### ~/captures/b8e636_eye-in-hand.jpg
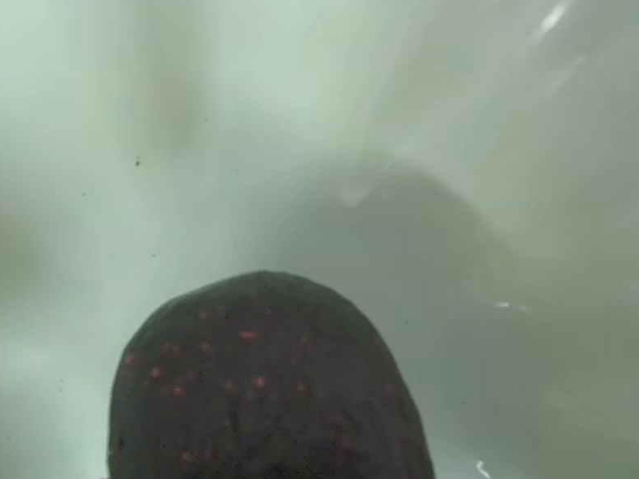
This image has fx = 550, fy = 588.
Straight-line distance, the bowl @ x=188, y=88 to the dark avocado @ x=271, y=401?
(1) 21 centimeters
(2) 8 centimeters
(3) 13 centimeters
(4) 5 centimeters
(2) 8 centimeters
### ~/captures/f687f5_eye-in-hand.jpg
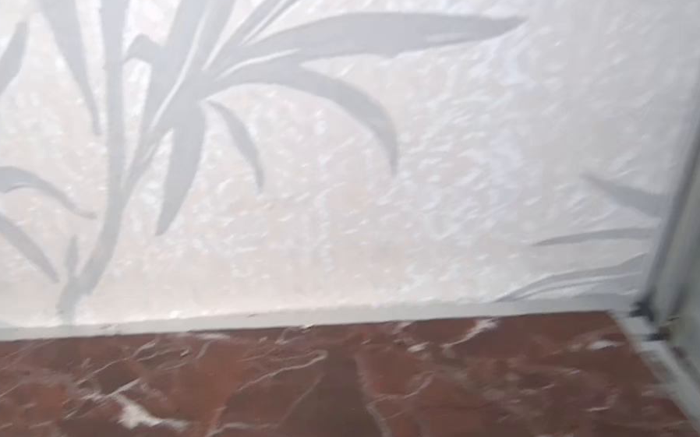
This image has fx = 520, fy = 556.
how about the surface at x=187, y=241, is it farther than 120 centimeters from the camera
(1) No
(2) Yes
(1) No
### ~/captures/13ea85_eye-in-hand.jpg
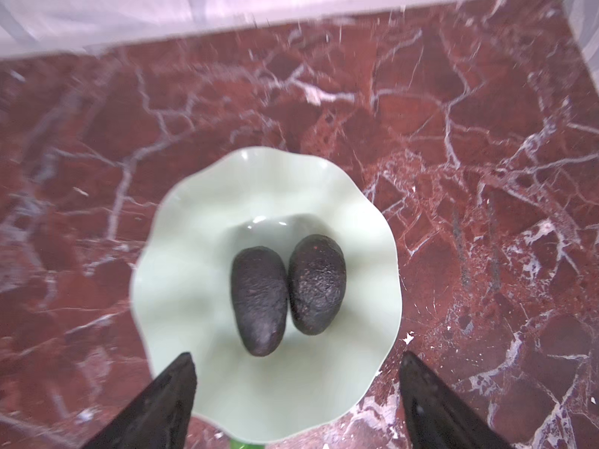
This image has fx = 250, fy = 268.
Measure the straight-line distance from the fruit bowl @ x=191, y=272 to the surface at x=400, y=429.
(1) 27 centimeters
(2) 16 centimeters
(1) 27 centimeters
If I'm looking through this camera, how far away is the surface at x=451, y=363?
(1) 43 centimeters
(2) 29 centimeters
(2) 29 centimeters
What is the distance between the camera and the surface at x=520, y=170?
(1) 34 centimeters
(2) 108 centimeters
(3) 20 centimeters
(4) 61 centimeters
(1) 34 centimeters
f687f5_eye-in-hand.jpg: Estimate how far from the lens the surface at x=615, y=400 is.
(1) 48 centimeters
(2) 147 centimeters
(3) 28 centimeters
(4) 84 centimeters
(1) 48 centimeters
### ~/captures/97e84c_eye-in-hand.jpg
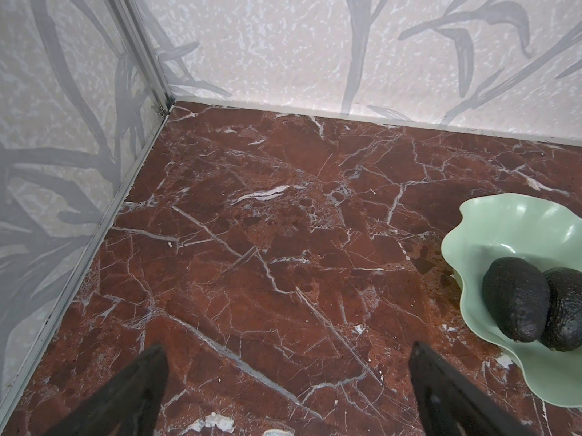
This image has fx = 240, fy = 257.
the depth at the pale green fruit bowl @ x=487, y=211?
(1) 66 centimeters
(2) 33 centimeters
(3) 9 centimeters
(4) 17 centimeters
(2) 33 centimeters
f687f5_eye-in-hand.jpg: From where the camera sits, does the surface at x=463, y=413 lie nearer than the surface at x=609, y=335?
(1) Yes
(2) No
(1) Yes
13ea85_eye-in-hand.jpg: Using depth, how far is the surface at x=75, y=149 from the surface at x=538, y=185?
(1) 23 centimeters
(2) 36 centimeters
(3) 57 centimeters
(3) 57 centimeters
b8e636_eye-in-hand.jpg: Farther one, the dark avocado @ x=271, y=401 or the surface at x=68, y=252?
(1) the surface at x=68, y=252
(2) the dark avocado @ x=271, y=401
(1) the surface at x=68, y=252
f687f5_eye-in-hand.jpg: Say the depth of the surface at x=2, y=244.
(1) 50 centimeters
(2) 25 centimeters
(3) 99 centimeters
(1) 50 centimeters
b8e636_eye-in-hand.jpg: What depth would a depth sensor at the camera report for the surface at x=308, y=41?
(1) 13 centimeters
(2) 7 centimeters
(1) 13 centimeters
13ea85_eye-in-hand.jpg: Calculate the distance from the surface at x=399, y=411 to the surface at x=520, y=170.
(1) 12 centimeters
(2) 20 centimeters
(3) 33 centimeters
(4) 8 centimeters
(3) 33 centimeters
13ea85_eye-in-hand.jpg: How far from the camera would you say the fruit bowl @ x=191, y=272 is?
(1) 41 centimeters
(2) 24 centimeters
(2) 24 centimeters
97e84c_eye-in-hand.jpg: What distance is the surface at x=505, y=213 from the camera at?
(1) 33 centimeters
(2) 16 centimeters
(1) 33 centimeters
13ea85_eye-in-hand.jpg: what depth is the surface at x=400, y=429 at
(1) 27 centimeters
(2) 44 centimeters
(1) 27 centimeters
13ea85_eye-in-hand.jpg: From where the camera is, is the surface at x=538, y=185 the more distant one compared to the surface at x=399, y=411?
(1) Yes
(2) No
(1) Yes
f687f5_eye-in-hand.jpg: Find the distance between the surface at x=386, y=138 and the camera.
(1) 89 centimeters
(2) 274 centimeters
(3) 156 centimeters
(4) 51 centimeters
(4) 51 centimeters
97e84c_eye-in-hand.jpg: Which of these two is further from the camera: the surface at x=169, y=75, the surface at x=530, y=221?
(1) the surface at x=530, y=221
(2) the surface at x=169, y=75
(2) the surface at x=169, y=75
